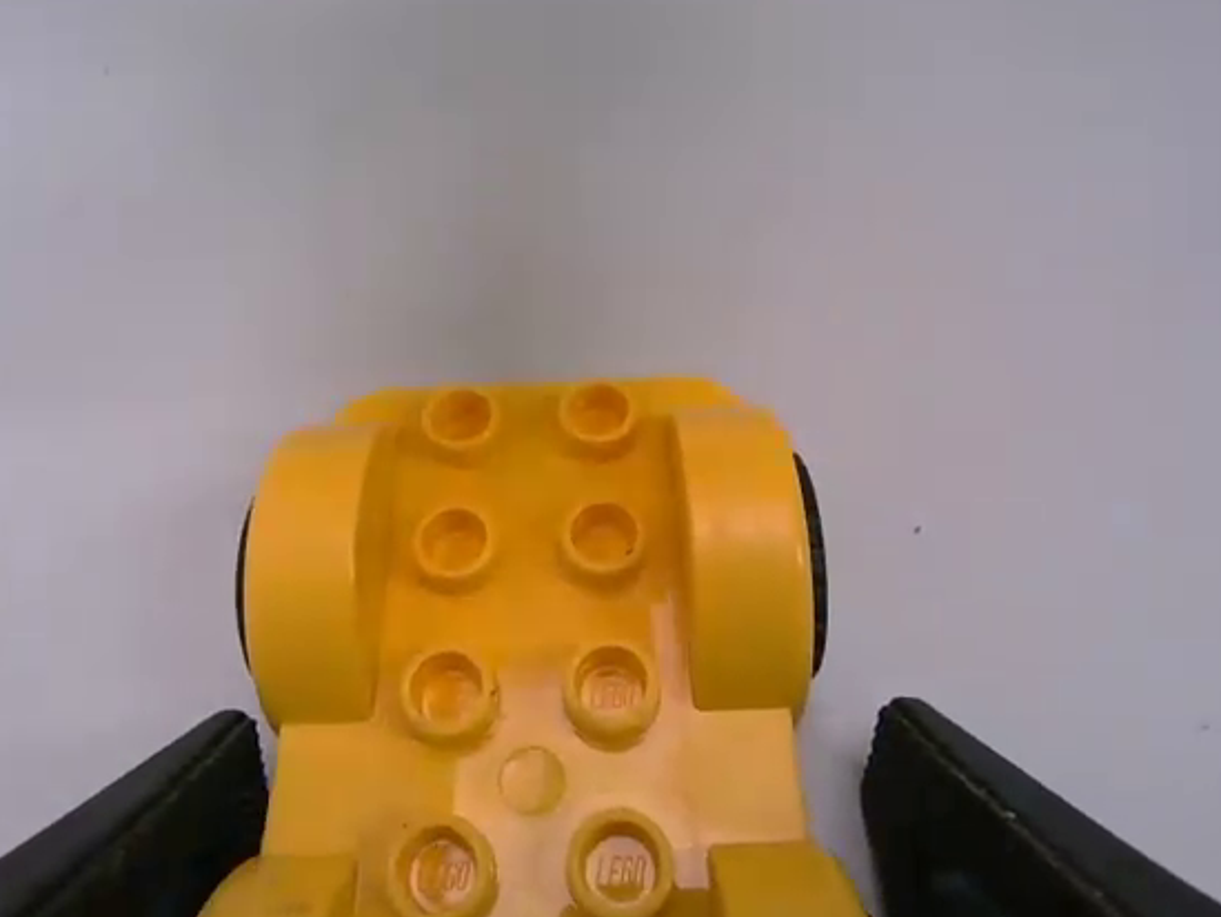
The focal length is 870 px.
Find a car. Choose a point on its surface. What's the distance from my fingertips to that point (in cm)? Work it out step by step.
Where the fingertips would meet: at (567, 753), depth ≈ 9.5 cm
Car: at (527, 642), depth ≈ 8.1 cm
Ahead = object depth - fingertip depth = 8.1 - 9.5 = -1.4 cm
Right of the fingertips ≈ -0.4 cm
Down from the fingertips ≈ -1.6 cm
Distance = sqrt(ahead^2 + right^2 + down^2) = sqrt((-1.4)^2 + (-0.4)^2 + (-1.6)^2) = 2.2 cm
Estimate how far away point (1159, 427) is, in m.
0.12
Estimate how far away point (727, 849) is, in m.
0.07
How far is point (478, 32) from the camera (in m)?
0.18
